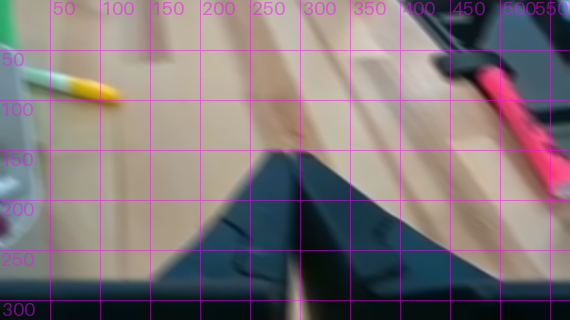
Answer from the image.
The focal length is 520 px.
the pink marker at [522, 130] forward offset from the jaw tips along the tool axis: 0.233 meters.
